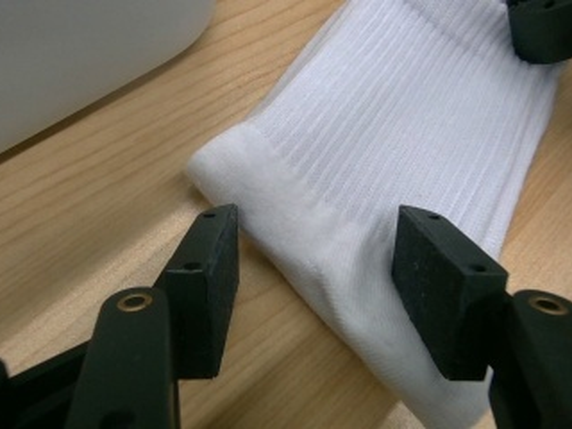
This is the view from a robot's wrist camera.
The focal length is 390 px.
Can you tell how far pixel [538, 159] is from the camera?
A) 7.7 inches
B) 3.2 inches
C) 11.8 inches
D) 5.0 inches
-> A
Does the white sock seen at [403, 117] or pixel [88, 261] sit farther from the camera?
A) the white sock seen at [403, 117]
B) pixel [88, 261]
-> A
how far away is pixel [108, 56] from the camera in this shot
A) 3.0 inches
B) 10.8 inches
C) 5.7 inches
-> C
